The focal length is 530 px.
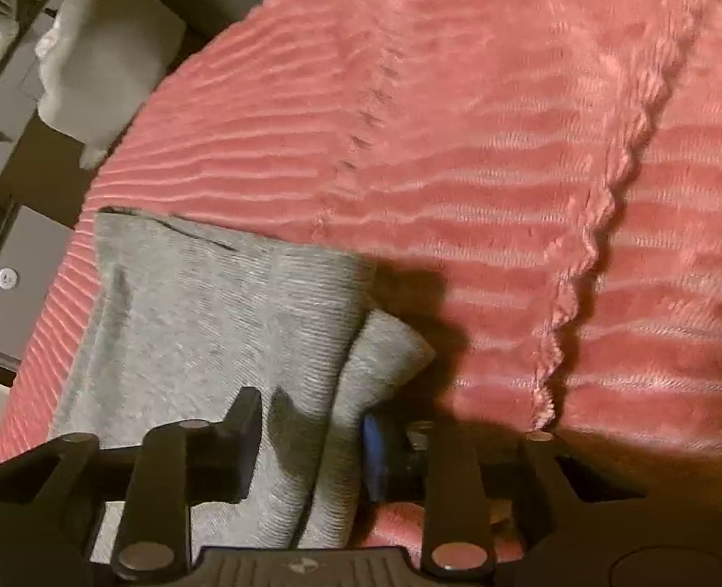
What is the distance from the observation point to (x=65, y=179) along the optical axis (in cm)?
144.7

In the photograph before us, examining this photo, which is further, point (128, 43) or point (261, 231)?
point (128, 43)

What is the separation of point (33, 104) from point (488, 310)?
160.5 cm

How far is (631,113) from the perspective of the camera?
0.14 metres

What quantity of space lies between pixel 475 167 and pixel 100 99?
1.37 m

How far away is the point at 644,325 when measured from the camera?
12.1cm

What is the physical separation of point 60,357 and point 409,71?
0.38 m

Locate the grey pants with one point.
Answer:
(219, 321)

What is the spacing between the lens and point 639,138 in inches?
5.31

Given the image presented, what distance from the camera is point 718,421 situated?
0.10m

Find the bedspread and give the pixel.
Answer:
[582, 115]

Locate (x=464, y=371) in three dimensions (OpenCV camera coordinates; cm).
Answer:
(3.1, 2.3, 15.4)

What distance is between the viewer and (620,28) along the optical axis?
154 mm

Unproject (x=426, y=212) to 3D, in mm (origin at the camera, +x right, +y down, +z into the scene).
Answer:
(24, -29, 186)

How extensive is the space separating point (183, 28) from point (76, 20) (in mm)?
358

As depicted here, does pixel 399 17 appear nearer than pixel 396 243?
No

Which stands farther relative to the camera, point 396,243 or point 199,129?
point 199,129

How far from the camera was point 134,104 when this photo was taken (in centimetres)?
129.1

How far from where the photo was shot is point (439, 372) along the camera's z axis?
15.8cm
